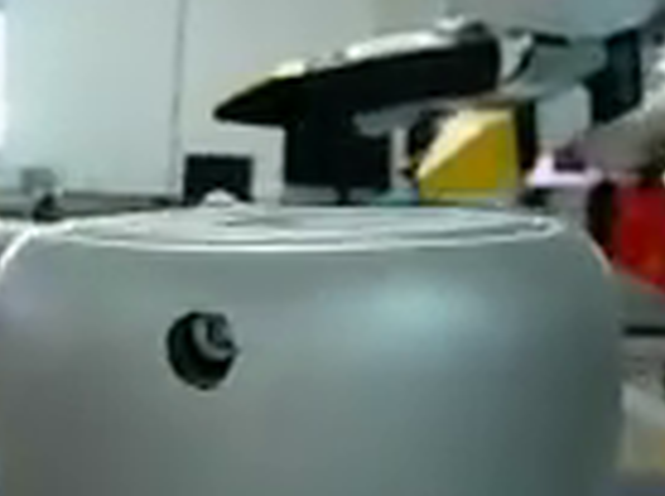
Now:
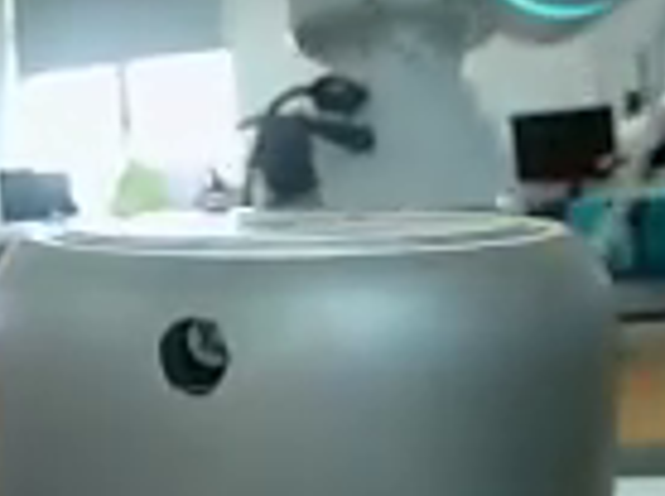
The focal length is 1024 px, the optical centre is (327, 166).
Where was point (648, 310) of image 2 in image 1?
hidden
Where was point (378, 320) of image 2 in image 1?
moved
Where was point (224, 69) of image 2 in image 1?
out of view
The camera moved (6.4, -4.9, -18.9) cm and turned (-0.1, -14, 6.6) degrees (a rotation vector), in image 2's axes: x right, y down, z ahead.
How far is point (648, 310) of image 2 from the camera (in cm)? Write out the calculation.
Same point in image 1: hidden, so can't triangulate
Estimated depth ≈ 163.3 cm
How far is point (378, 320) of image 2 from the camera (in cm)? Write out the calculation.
Same point in image 1: it moved, so can't triangulate
Estimated depth ≈ 6.7 cm
